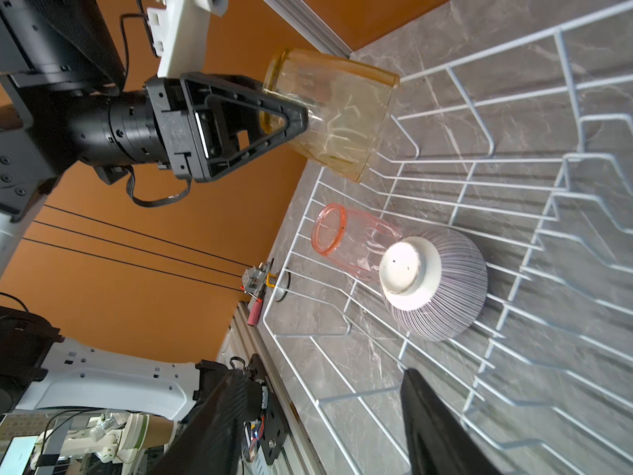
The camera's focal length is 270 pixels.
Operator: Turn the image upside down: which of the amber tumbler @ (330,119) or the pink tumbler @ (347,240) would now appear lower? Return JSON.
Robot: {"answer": "the amber tumbler"}
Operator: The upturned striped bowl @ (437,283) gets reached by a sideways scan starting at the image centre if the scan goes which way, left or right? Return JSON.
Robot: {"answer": "right"}
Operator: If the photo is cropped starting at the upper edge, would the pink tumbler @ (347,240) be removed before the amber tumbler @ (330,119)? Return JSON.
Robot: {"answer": "no"}
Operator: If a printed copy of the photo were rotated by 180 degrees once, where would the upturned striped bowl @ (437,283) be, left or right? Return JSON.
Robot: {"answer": "left"}
